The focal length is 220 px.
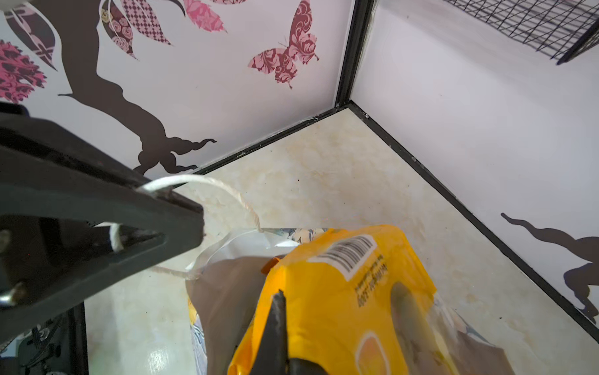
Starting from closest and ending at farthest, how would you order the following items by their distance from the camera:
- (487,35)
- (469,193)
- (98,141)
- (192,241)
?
1. (192,241)
2. (487,35)
3. (98,141)
4. (469,193)

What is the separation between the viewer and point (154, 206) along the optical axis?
0.090m

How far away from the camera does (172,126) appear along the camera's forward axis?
0.462m

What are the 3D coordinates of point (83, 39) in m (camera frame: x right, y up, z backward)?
(-0.312, 0.200, -0.293)

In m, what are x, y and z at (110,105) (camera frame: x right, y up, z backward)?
(-0.338, 0.137, -0.371)

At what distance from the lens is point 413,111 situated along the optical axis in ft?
1.763

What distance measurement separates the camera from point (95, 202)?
7.7 centimetres

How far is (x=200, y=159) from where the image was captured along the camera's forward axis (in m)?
0.568

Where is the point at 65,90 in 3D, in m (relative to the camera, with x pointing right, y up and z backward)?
(-0.369, 0.142, -0.322)

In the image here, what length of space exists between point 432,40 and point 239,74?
0.393 metres

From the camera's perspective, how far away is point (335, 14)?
1.610 feet

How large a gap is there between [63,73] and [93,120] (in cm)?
8.2

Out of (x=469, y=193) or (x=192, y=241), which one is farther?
(x=469, y=193)

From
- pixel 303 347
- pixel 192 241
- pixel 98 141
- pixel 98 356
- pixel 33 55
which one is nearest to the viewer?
pixel 303 347

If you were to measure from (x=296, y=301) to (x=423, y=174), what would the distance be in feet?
1.835

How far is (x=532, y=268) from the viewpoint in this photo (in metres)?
0.467

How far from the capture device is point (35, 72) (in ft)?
0.947

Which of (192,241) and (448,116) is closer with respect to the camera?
(192,241)

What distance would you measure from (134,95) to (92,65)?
0.068 metres

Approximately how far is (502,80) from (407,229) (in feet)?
0.939

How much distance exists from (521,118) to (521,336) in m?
0.328

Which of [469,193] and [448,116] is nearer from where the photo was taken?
[448,116]

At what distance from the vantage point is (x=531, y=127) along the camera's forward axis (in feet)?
1.259
